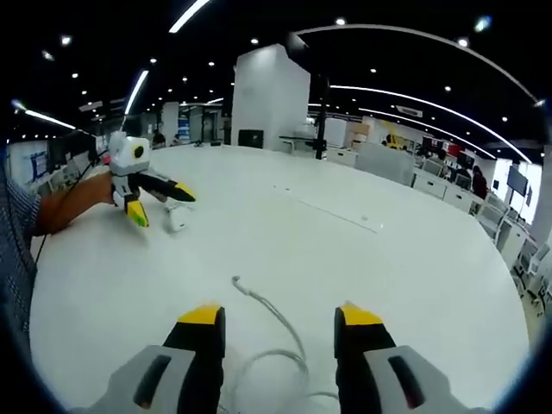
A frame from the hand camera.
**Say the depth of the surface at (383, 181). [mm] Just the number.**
733

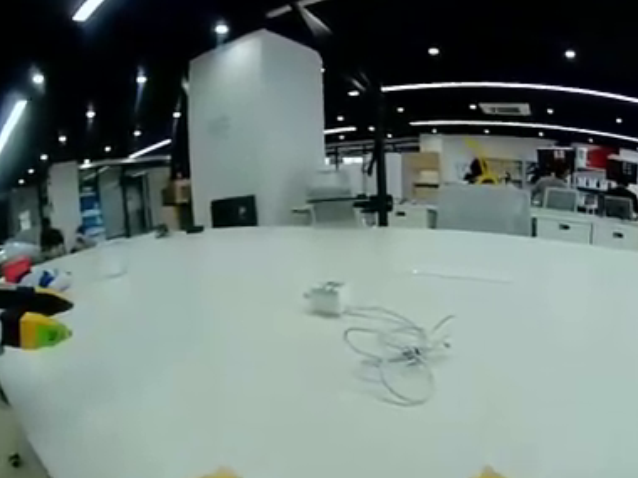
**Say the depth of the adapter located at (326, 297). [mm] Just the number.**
437

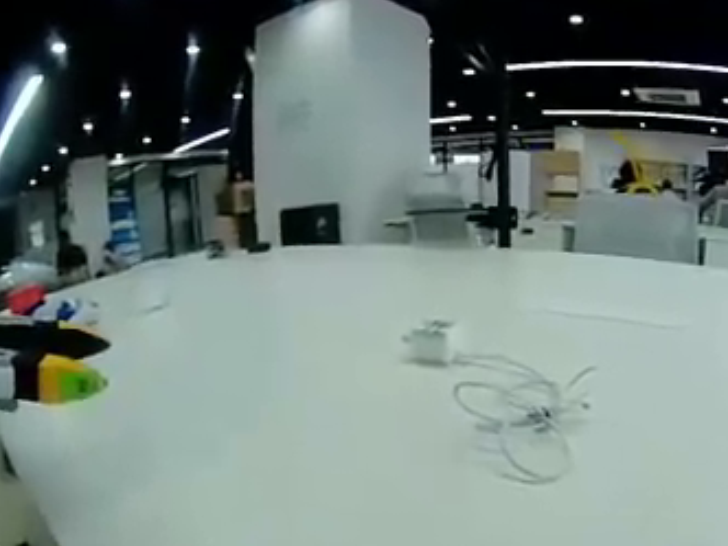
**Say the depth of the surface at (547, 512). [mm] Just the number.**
206

